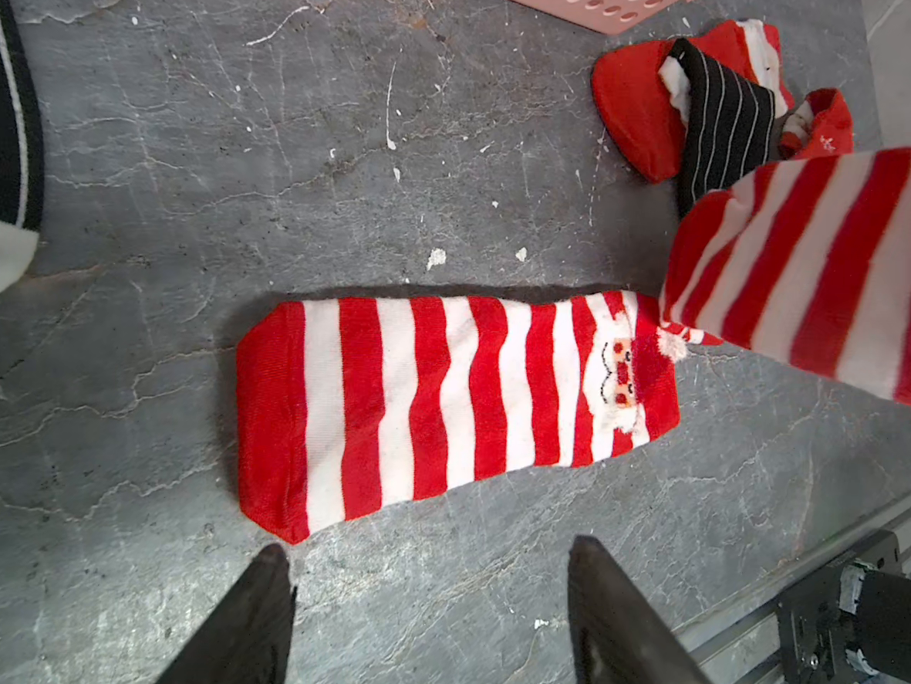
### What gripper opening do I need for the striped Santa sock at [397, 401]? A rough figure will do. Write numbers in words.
three inches

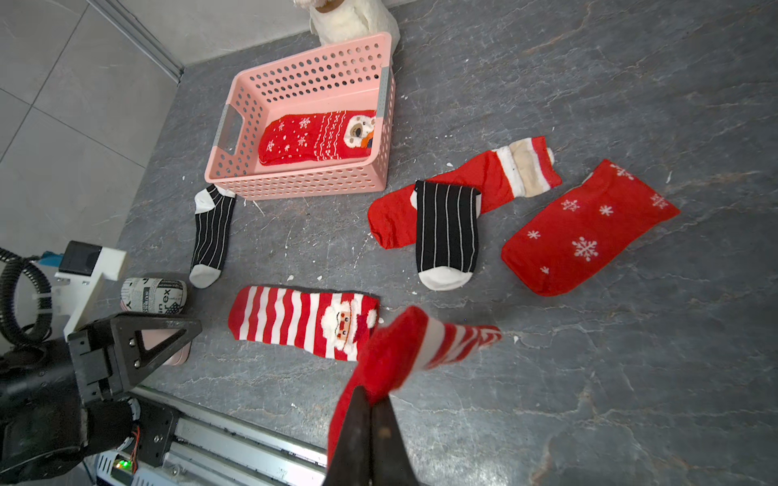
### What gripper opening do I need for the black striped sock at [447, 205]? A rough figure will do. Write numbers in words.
three inches

